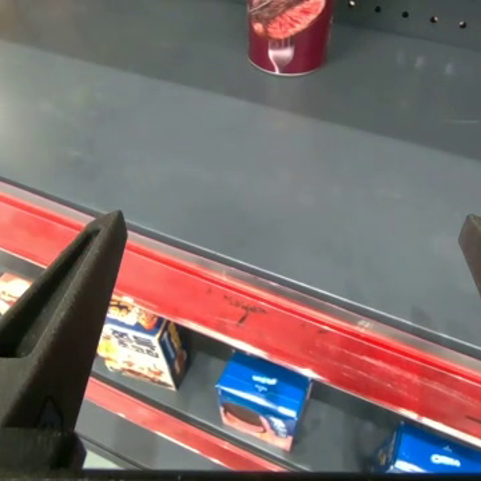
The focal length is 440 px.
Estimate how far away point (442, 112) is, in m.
0.34
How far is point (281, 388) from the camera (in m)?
0.46
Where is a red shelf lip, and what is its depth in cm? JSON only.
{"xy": [449, 392], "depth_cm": 21.4}
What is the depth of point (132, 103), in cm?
33.3
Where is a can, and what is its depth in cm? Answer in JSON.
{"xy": [289, 22], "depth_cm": 33.5}
